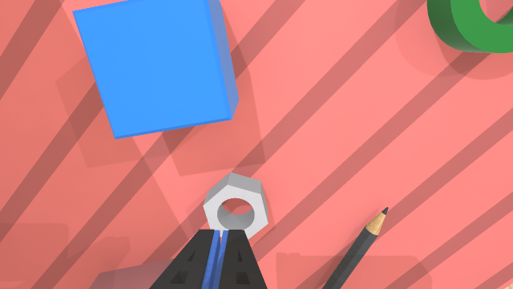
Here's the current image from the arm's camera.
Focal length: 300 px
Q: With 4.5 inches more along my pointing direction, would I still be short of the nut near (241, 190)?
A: no
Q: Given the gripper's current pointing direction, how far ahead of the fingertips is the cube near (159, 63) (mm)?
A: Roughly 40 millimetres.
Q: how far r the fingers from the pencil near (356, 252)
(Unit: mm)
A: The gap is 123 millimetres.
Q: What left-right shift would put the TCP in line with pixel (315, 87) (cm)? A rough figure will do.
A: 4 centimetres to the right or so.
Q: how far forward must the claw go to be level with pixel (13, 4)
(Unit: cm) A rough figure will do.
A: 9 centimetres.
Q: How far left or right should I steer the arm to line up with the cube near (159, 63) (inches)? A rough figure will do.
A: That's 1 inch to the left.
